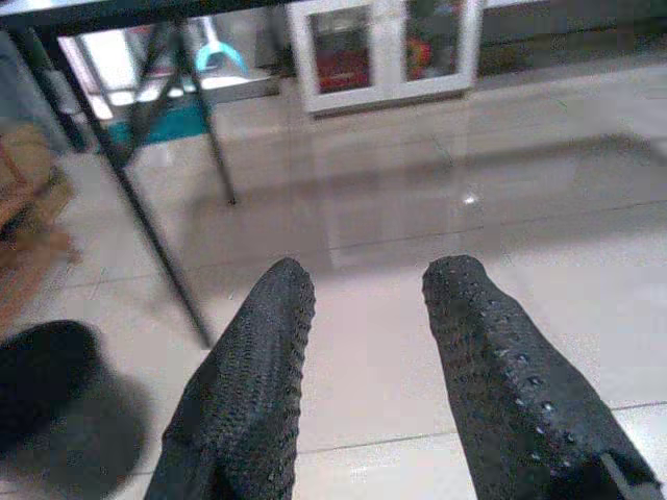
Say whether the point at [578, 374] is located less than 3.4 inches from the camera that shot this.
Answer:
Yes
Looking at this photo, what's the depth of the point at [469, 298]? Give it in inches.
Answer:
3.0 inches
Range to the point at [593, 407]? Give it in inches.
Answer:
2.2 inches
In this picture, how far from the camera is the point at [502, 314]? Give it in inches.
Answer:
2.7 inches
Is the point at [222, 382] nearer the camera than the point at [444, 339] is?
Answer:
Yes
